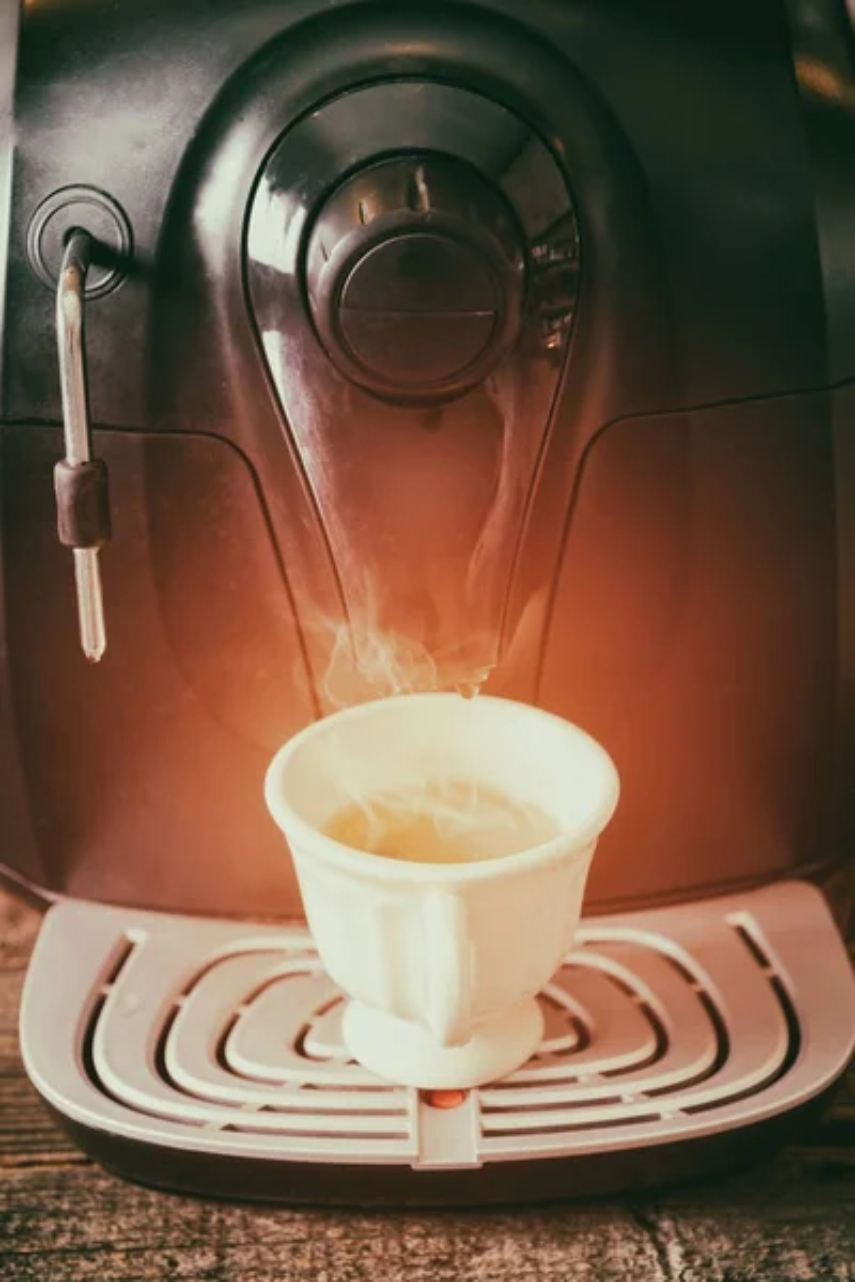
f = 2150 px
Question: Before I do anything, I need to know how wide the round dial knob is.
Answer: 5.8 cm.

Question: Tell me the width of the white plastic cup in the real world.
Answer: 7.2 cm.

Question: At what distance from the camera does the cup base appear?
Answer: 56.4 cm.

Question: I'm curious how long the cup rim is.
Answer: 8.6 cm.

